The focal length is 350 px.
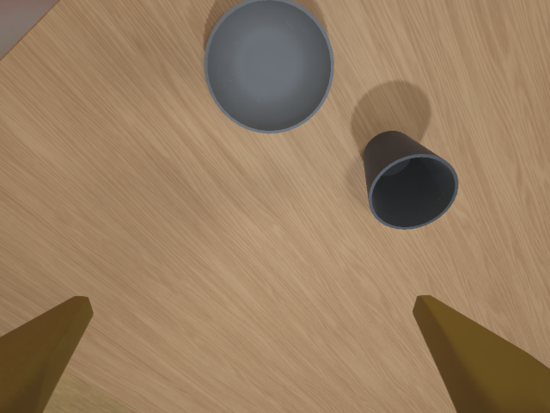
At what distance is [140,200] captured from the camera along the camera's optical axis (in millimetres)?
438

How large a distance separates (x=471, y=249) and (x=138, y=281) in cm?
47.3

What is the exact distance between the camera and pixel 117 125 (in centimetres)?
38.4

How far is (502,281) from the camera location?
503mm

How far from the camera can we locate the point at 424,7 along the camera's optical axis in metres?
0.319

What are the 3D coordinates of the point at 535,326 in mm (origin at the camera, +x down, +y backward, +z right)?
(191, -555, 417)

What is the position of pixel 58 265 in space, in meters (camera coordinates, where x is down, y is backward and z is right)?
(0.085, -0.499, -0.312)

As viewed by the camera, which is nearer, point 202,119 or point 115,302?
point 202,119

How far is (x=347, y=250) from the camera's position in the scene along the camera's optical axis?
47.6cm

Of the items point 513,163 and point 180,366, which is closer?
point 513,163

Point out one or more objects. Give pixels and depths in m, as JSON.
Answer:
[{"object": "bowl", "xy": [269, 64], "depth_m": 0.344}, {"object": "cup", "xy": [406, 181], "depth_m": 0.389}]

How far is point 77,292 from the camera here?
52.8cm

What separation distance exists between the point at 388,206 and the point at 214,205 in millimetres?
210

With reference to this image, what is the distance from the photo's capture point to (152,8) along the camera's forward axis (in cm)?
32.3

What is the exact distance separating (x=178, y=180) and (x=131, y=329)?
0.998ft

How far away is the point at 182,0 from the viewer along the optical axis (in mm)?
319

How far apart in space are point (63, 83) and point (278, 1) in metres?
0.237

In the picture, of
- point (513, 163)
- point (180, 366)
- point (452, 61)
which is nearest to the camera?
point (452, 61)
